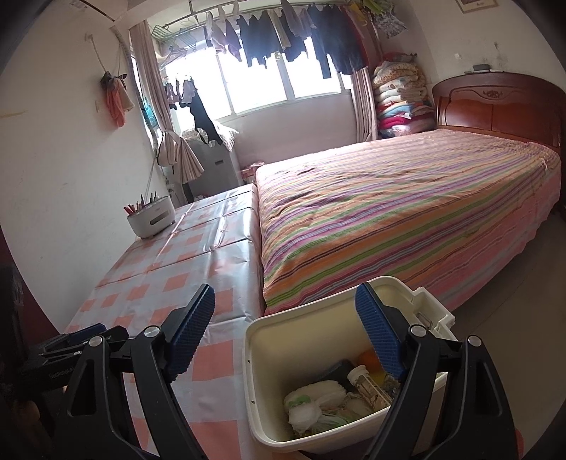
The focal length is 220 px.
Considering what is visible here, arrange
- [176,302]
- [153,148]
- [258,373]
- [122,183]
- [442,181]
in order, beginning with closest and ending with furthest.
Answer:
1. [258,373]
2. [176,302]
3. [442,181]
4. [122,183]
5. [153,148]

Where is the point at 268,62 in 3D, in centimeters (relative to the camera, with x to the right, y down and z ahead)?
(-19.6, -208.9, 207.7)

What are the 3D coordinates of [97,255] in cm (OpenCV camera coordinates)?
(-85.7, 10.7, 72.1)

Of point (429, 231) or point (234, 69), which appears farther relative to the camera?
point (234, 69)

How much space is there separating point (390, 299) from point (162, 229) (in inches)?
34.30

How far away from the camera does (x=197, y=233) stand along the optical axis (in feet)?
2.168

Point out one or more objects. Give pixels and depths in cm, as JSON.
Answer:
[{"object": "small bottle", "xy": [368, 383], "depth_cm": 24.0}, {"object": "cream plastic bin", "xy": [268, 396], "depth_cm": 20.3}]

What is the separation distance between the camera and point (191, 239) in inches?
24.69

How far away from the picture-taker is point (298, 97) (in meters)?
2.519

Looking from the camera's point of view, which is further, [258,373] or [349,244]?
[349,244]

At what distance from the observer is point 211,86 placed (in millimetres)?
2253

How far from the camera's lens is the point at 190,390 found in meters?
0.185

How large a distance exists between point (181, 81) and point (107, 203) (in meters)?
1.397

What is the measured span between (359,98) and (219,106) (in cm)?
185.3

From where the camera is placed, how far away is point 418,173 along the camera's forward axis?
61.6 centimetres

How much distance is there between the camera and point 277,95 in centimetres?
245.2

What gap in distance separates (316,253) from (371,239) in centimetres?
11.0

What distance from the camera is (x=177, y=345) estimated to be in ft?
0.236
